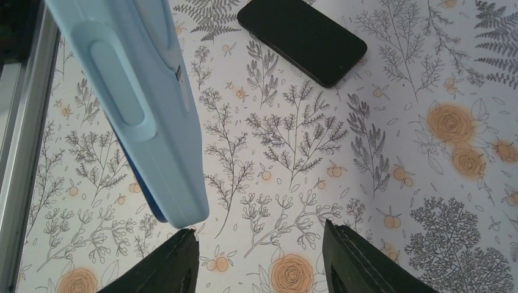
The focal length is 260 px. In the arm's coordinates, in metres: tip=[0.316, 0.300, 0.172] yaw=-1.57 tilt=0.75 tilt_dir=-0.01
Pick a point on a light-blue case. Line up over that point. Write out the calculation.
Light-blue case: at (117, 32)
Going straight down, the gripper lands at: (267, 236)
Gap right in the picture ≈ -0.029 m
Gap up in the picture ≈ 0.042 m
Picture right, in the arm's axes = (cos(yaw), sin(yaw)) = (cos(-1.57), sin(-1.57)) = (0.001, -1.000)
Picture up, in the arm's axes = (-sin(yaw), cos(yaw)) = (1.000, 0.001)
Move = gap right · picture right + gap up · picture up = -0.029 · (0.001, -1.000) + 0.042 · (1.000, 0.001) = (0.042, 0.029) m
New position = tip + move = (0.316, 0.300) + (0.042, 0.029) = (0.358, 0.329) m
Length of the move = √(0.042² + 0.029²) = 0.051 m
Lined up before the move (within 0.02 m)? 0.051 ≥ 0.02, so no
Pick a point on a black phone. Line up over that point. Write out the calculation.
Black phone: at (324, 50)
Going straight down, the gripper lands at: (267, 236)
Gap right in the picture ≈ 0.065 m
Gap up in the picture ≈ 0.196 m
Picture right, in the arm's axes = (cos(yaw), sin(yaw)) = (cos(-1.57), sin(-1.57)) = (0.001, -1.000)
Picture up, in the arm's axes = (-sin(yaw), cos(yaw)) = (1.000, 0.001)
Move = gap right · picture right + gap up · picture up = 0.065 · (0.001, -1.000) + 0.196 · (1.000, 0.001) = (0.196, -0.065) m
New position = tip + move = (0.316, 0.300) + (0.196, -0.065) = (0.512, 0.235) m
Length of the move = √(0.196² + (-0.065)²) = 0.206 m
Lined up before the move (within 0.02 m)? 0.206 ≥ 0.02, so no
